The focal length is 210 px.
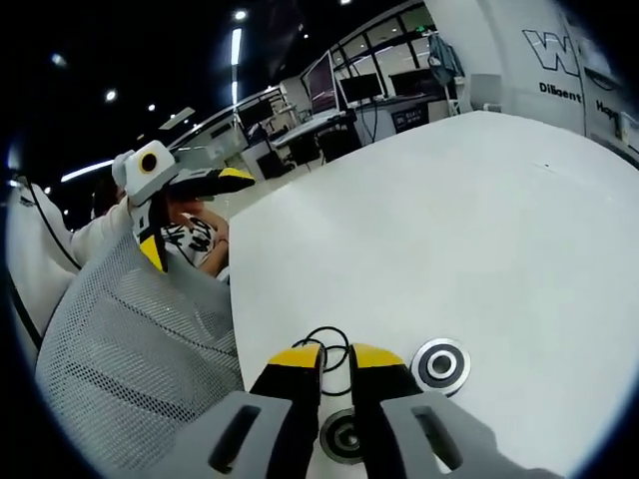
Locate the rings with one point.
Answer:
[324,348]

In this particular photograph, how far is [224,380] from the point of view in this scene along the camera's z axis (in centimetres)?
17.4

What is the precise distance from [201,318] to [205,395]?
0.10 m

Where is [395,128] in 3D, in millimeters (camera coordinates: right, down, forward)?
(669, -1173, 1814)

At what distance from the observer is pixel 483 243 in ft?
0.59

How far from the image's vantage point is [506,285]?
5.38 inches

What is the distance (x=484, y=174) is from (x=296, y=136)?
0.56 metres

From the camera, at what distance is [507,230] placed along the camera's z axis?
17.8 cm

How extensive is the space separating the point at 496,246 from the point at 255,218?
1.450 feet

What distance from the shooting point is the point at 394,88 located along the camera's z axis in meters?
2.61

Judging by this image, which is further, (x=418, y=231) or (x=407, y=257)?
(x=418, y=231)

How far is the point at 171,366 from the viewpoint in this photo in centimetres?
13.3

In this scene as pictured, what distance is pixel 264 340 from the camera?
0.19m

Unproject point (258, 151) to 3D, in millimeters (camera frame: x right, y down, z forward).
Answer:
(-1279, -1702, 3406)

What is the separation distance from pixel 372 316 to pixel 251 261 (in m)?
0.22

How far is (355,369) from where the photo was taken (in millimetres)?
81

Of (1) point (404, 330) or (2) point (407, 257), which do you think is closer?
(1) point (404, 330)
